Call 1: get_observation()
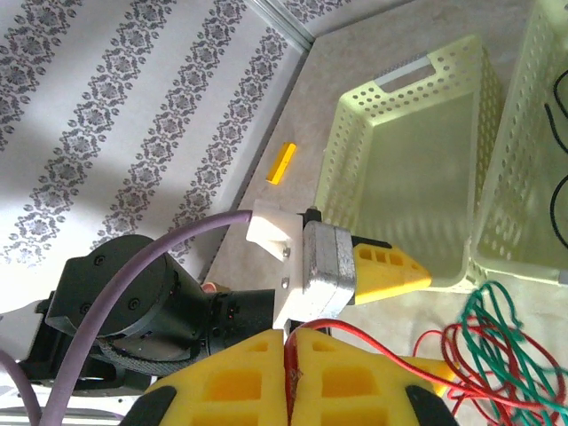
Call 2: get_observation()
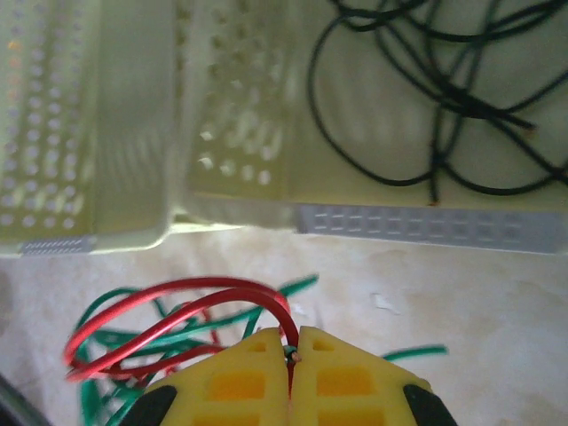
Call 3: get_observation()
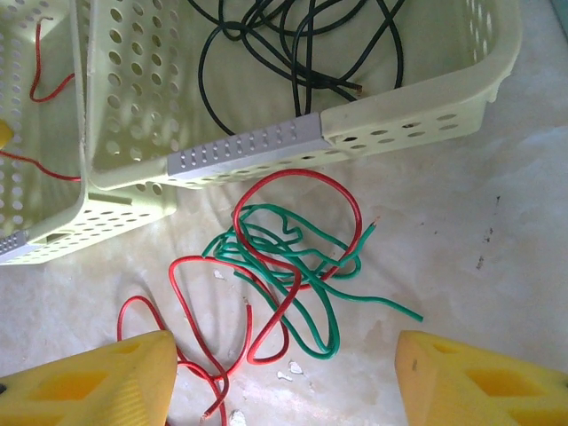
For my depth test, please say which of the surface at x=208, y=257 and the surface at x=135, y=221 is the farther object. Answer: The surface at x=135, y=221
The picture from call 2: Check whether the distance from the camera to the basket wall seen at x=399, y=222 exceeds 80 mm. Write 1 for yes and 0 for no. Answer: 1
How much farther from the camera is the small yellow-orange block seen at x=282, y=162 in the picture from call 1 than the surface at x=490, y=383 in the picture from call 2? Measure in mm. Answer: 556 mm
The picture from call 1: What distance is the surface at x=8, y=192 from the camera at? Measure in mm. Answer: 623 mm
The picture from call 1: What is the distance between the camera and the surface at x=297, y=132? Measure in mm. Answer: 743 mm
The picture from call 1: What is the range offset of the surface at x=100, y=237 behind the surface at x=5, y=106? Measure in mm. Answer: 121 mm
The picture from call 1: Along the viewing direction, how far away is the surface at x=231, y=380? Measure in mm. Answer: 71 mm
